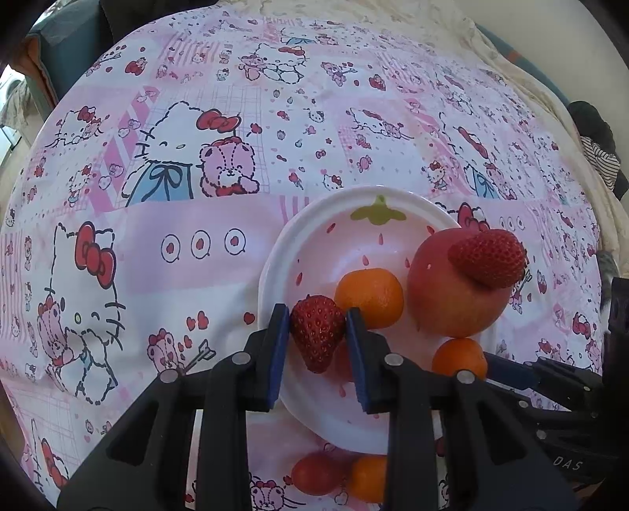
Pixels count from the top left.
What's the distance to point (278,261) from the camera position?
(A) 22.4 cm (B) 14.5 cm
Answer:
(B)
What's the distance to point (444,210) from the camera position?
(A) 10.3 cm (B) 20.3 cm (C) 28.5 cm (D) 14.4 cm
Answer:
(B)
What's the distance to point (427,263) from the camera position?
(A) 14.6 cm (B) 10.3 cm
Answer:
(A)
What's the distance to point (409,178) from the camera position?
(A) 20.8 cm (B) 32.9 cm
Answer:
(A)
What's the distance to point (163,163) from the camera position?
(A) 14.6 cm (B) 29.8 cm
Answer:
(A)
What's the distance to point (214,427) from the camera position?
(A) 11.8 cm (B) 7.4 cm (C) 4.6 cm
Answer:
(C)
